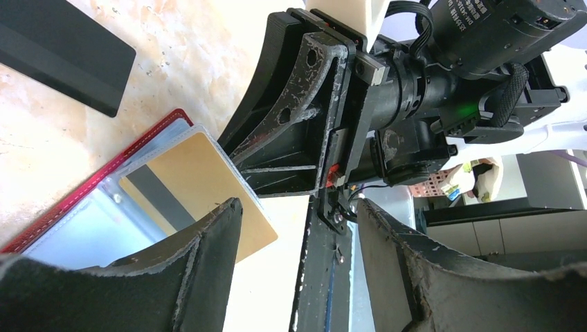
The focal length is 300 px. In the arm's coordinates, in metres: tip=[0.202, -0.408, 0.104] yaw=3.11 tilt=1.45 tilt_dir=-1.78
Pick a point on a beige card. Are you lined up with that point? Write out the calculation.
Beige card: at (186, 181)
Going straight down, the gripper lands at: (181, 232)
Error right in the picture ≈ -0.030 m
Error up in the picture ≈ 0.015 m
Picture right, in the arm's axes = (cos(yaw), sin(yaw)) = (cos(3.11), sin(3.11)) = (-1.000, 0.032)
Picture up, in the arm's axes = (-sin(yaw), cos(yaw)) = (-0.032, -1.000)
Move = error right * picture right + error up * picture up = -0.030 * (-1.000, 0.032) + 0.015 * (-0.032, -1.000) = (0.030, -0.016) m
New position = tip + move = (0.202, -0.408) + (0.030, -0.016) = (0.232, -0.424) m
Length of the move = sqrt(0.030^2 + (-0.016)^2) = 0.034 m
Lined up (within 0.02 m)? 0.034 >= 0.02, so no
